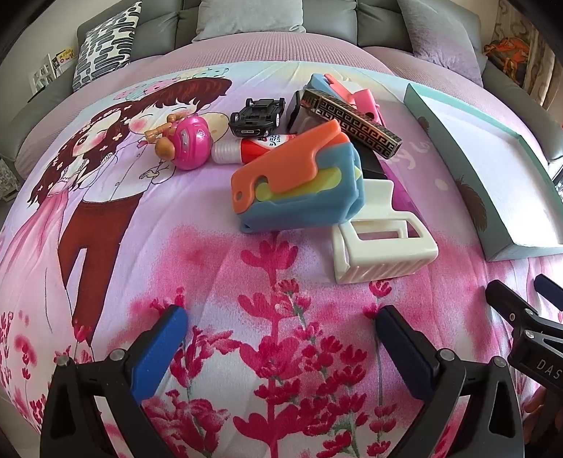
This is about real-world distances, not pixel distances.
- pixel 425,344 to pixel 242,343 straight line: 3.2 inches
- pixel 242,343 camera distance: 3.7 inches
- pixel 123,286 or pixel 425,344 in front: Pixel 425,344
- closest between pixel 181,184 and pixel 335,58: Pixel 181,184
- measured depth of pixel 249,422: 2.8 inches
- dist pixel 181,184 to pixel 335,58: 17.9 inches
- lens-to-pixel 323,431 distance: 2.7 inches
